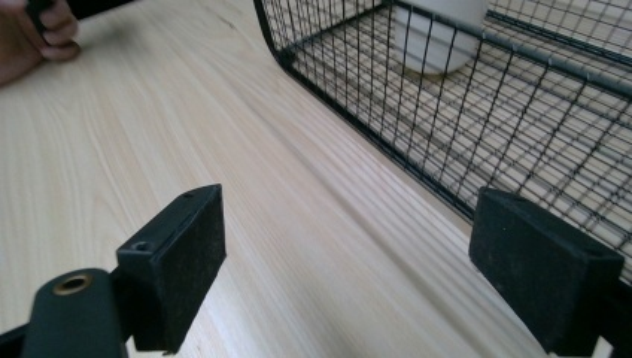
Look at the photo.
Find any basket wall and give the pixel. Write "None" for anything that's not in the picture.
<356, 96>
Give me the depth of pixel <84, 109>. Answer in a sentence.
It's about 315 millimetres away.
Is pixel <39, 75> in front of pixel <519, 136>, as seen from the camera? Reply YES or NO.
NO
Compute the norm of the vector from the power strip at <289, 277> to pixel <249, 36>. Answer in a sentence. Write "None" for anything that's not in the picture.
None
